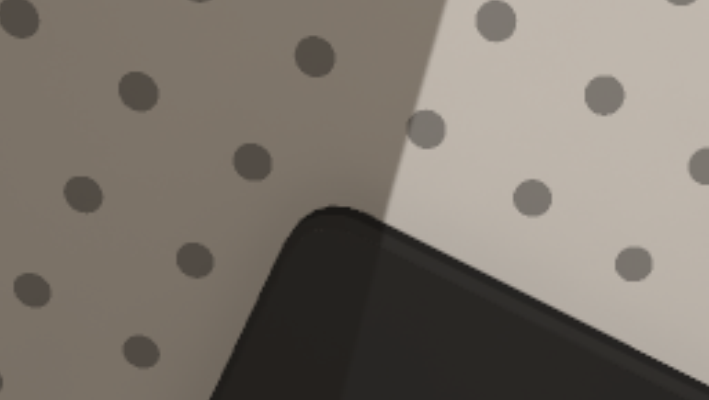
the depth at the spot at pixel x=462, y=244?
Answer:
19.4 cm
How far from the camera would you say the spot at pixel x=508, y=6 is?
Answer:
18.0 cm
So how far away from us is the spot at pixel x=393, y=382 in this picture?
Answer:
19.5 cm
How much is the distance from the spot at pixel x=508, y=6 to the spot at pixel x=635, y=337?
Answer:
6.4 cm
Guess how far the spot at pixel x=398, y=183 is from the lens.
Answer:
19.2 cm
